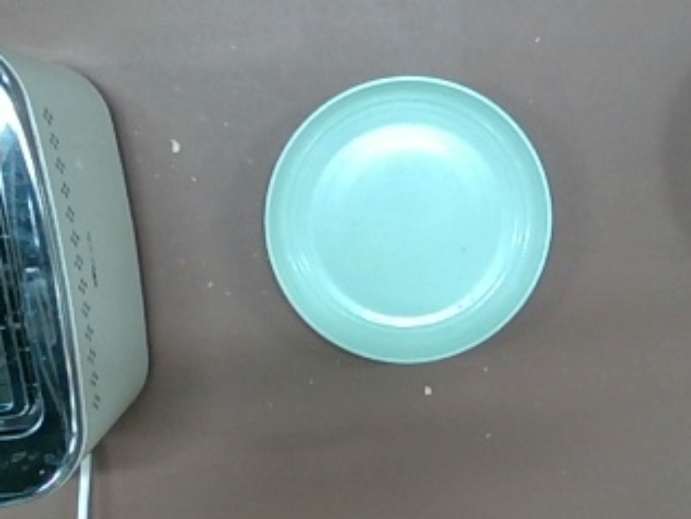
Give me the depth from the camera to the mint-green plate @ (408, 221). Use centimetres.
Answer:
60.6cm
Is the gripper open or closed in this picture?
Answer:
Can't tell; no gripper is visible.
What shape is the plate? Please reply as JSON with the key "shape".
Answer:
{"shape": "round"}
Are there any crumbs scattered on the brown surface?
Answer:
Yes, a few small pale crumbs are scattered on it.
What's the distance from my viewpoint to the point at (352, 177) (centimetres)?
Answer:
60.1cm
